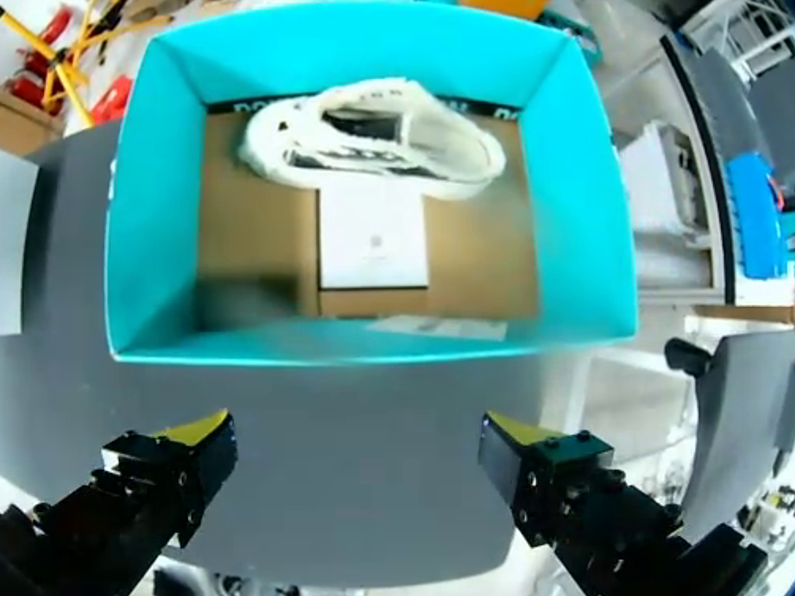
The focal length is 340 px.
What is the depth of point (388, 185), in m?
0.34
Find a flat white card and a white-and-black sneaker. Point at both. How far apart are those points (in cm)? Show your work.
Flat white card: at (373, 236), depth: about 34.6 cm
White-and-black sneaker: at (376, 132), depth: about 29.1 cm
Difference across the image: about 9.3 cm
Depth difference = 34.6 - 29.1 = 5.5 cm
Straight-line distance = sqrt(difference across the image^2 + depth difference^2) = sqrt(9.3^2 + 5.5^2) = 10.8 cm
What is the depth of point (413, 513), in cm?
35.1
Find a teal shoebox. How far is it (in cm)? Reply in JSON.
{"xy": [147, 212], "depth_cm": 23.4}
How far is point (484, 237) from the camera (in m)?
0.34
